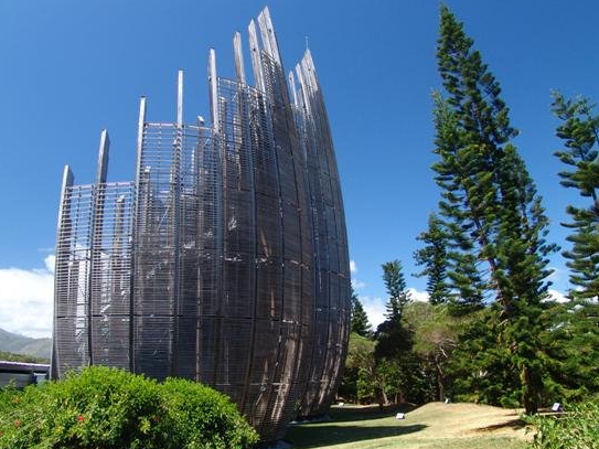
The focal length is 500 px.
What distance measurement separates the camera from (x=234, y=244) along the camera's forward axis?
1220 cm

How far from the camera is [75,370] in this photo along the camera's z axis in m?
11.5

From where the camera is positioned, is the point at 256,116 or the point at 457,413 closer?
the point at 256,116

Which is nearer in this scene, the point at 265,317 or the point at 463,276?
the point at 265,317

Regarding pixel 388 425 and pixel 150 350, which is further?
pixel 388 425

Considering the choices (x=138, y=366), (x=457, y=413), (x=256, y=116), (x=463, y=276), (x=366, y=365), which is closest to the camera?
(x=138, y=366)

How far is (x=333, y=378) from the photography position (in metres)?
20.7

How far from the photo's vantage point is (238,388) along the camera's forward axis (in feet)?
38.8

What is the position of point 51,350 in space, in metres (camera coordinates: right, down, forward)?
(-5.96, 3.02, 12.04)

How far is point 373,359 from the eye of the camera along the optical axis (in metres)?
31.4

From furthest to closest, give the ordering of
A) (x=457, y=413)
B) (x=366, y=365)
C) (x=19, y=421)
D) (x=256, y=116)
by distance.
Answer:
1. (x=366, y=365)
2. (x=457, y=413)
3. (x=256, y=116)
4. (x=19, y=421)

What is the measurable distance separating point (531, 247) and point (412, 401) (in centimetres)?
1601

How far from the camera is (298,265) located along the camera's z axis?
1374 cm

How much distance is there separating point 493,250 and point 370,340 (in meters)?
17.2

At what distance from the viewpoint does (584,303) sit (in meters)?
18.1

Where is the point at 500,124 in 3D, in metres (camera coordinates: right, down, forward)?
(7.72, -3.87, 19.56)

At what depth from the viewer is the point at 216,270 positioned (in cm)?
1182

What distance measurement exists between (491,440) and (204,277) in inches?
316

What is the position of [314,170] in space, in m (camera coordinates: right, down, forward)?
(0.56, -1.98, 18.42)

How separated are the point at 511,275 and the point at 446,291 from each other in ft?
7.96

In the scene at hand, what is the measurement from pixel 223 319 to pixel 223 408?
303 cm

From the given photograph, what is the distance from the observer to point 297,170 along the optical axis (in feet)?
48.4

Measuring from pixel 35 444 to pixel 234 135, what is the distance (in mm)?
8196
